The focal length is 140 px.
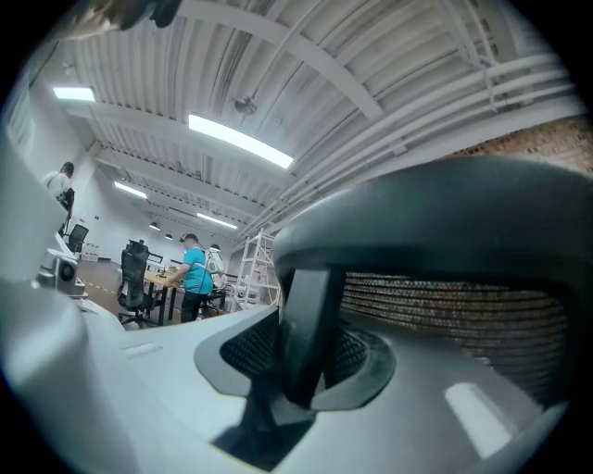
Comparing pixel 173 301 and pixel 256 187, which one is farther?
pixel 256 187

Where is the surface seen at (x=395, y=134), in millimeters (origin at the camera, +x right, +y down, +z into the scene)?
(886, -944, 961)

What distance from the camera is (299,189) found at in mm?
2382

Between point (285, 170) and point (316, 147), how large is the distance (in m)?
0.73

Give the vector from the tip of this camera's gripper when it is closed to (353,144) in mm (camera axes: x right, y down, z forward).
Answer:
(568, -999, 1118)

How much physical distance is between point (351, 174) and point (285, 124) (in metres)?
1.11

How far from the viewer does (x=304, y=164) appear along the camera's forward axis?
210.9 cm

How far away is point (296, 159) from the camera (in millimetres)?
2032

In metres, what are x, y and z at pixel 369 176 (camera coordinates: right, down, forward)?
(0.885, -0.767, 1.565)

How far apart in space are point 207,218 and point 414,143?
4.69 meters

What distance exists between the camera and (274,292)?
2.62 meters

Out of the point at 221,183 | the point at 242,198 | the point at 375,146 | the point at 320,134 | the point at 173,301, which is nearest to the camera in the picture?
the point at 375,146

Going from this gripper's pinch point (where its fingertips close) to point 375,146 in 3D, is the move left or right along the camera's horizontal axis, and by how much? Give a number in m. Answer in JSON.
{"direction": "right", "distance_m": 0.771}

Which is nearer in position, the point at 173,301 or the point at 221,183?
the point at 173,301

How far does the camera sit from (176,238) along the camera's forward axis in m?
4.30

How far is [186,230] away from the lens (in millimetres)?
4448

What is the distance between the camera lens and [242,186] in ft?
9.57

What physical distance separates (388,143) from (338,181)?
3.245ft

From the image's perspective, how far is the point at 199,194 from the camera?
111.47 inches

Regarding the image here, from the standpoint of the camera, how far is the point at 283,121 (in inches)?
56.88

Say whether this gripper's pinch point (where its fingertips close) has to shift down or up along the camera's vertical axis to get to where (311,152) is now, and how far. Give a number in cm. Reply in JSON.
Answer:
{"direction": "up", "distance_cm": 128.7}

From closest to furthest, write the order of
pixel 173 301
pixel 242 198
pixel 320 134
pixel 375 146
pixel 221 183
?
pixel 375 146
pixel 320 134
pixel 173 301
pixel 221 183
pixel 242 198

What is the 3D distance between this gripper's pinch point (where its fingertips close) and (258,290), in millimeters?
3257

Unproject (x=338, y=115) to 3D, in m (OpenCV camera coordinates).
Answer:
(0.459, -1.396, 1.267)

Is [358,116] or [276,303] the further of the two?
[276,303]

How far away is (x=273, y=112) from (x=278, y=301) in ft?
9.18

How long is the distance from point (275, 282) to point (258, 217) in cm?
161.1
